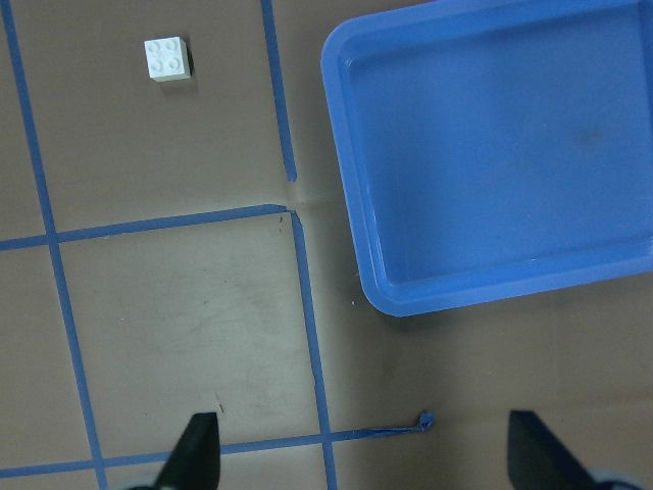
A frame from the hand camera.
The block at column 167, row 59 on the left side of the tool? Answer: Yes.
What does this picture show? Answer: It shows a robot gripper's view down onto a brown surface with blue tape lines, an empty-looking blue tray and a small white toy brick.
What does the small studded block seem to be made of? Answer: Plastic
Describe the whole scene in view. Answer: A brown surface is marked with strips of blue tape that form a rough grid. A blue tray, cut off by the edge of the photo, sits at the upper right, and a small white studded block lies at the upper left. Two dark gripper fingers poke in from the bottom edge.
